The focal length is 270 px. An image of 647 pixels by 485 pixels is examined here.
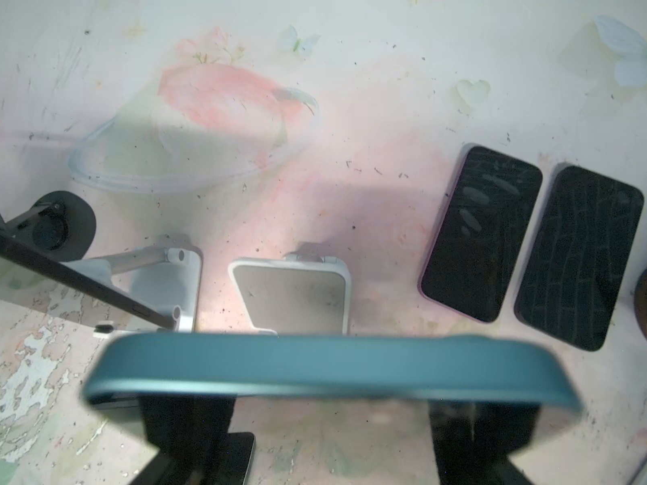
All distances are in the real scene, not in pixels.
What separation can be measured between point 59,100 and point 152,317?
0.989 feet

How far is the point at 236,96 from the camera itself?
12.04 inches

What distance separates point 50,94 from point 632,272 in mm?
623

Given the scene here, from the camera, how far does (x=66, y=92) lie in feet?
1.046

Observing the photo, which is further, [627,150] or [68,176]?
[68,176]

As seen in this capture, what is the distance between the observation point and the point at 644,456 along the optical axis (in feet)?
0.705

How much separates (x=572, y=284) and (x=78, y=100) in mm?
535

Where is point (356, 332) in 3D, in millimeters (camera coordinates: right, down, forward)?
(29, 77, 246)

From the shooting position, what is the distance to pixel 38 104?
31.8cm

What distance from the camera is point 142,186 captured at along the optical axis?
11.34 inches

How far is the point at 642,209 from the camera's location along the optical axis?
0.247 meters

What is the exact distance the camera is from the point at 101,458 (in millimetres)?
234

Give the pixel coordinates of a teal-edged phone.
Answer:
(327,361)

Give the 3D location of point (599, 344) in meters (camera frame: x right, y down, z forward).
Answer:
(0.232, 0.081, 0.228)

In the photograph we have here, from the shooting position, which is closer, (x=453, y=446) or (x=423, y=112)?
(x=453, y=446)

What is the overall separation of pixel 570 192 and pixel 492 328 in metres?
0.141

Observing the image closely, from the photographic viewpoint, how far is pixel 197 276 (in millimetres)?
256

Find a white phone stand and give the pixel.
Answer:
[292, 294]

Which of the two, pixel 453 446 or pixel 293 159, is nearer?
pixel 453 446
